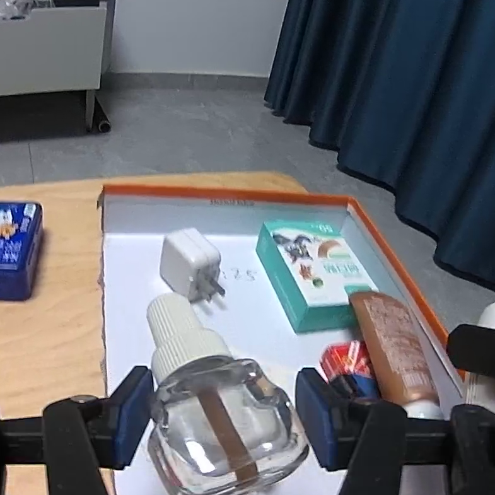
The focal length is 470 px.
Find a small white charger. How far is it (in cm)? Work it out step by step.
Pixel: (188, 265)
Edge pixels: (186, 228), (194, 302)
Apparent size = √((194 - 186)² + (302 - 228)²) = 74 px
True size ≈ 5.4 cm
Depth = focal length × true size / apparent size = 470 × 5.4 / 74 = 34.3 cm
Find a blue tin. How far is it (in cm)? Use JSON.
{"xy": [0, 251], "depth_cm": 30.9}
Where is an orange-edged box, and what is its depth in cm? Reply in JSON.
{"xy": [407, 282], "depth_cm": 34.4}
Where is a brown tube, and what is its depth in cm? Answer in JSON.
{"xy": [395, 349], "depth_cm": 28.2}
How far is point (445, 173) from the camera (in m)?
1.131
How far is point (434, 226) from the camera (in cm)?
120.9
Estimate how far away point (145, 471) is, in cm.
24.0
